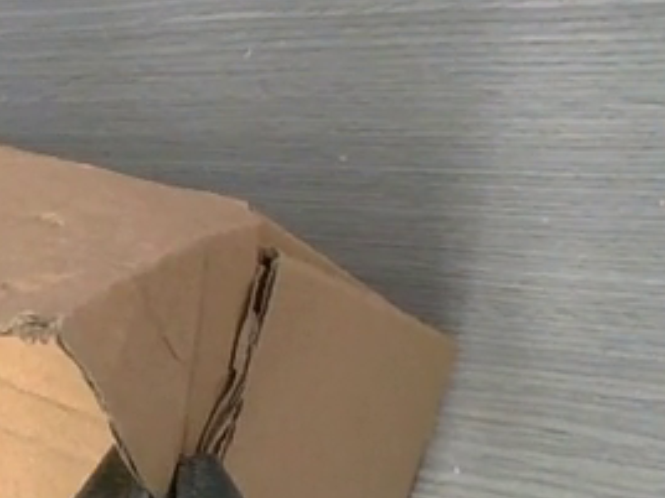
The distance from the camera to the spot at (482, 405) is 32.0 centimetres.
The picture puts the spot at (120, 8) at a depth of 37.2 centimetres.
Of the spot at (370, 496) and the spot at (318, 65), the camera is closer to the spot at (370, 496).
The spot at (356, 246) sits 33.7 centimetres from the camera.
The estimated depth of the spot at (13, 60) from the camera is 38.5 centimetres.
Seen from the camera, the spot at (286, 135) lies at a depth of 34.8 centimetres.
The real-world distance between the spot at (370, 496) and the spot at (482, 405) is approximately 7.1 centimetres.
